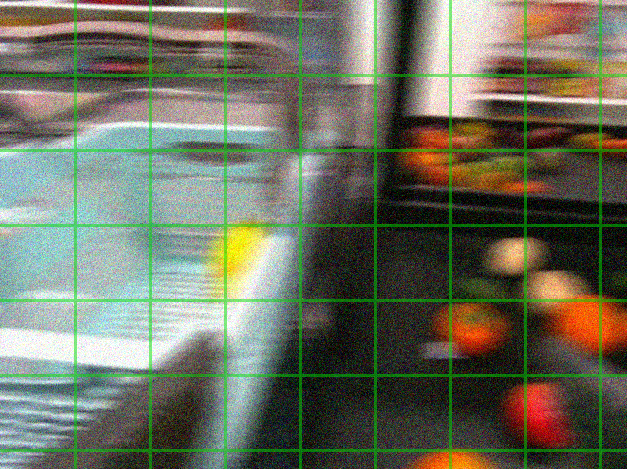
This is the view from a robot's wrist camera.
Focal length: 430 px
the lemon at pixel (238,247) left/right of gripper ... left
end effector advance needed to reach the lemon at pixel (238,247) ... 14 inches
